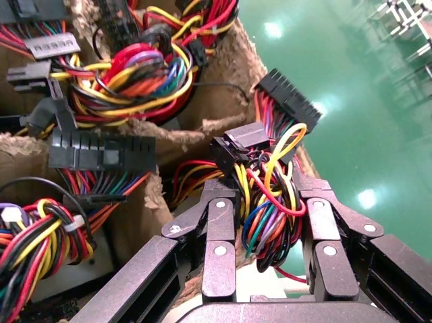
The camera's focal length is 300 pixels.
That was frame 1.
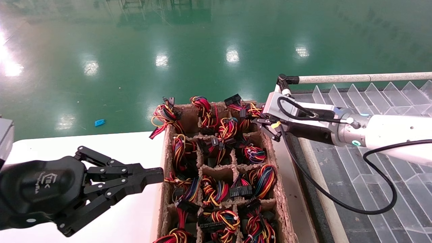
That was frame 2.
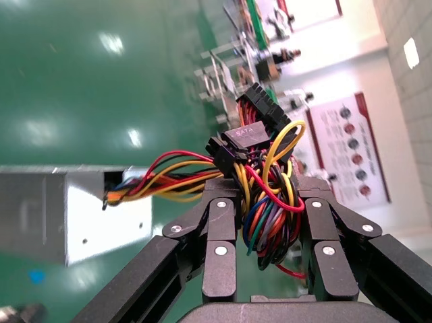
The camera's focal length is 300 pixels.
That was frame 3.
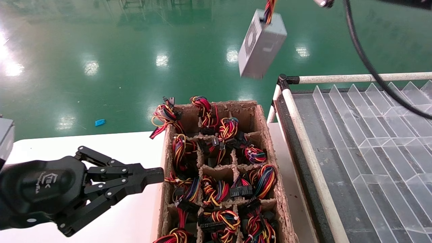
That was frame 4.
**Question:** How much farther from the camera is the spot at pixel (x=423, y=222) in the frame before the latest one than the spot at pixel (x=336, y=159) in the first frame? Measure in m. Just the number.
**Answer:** 3.62

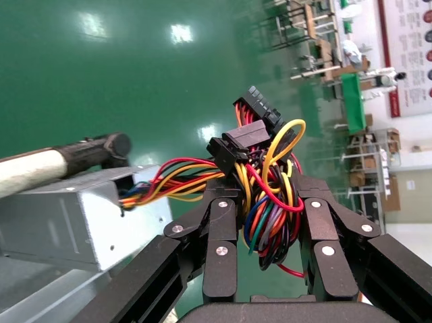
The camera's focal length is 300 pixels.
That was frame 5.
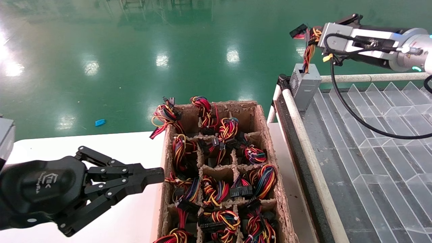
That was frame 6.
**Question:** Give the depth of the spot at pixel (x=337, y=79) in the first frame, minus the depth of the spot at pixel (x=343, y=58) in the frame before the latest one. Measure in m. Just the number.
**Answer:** -1.51

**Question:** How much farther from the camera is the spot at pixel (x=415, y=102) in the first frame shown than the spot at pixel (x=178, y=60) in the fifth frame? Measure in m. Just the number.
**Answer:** 0.83

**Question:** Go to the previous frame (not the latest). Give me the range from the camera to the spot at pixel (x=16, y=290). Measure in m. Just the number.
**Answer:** 0.32

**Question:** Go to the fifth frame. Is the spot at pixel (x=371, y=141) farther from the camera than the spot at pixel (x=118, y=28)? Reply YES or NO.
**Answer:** YES

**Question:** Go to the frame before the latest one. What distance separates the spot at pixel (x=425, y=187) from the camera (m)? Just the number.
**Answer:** 5.32

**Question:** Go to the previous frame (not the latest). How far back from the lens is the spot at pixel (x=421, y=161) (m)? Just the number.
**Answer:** 5.15

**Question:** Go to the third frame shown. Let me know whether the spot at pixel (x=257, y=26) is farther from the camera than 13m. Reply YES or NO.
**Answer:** NO

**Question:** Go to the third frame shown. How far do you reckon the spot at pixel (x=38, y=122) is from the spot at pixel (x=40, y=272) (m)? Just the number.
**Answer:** 0.70

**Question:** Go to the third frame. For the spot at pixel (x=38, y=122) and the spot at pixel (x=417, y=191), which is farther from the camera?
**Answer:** spot at pixel (x=417, y=191)

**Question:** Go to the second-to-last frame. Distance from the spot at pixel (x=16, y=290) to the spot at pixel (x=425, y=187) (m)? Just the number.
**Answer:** 6.58

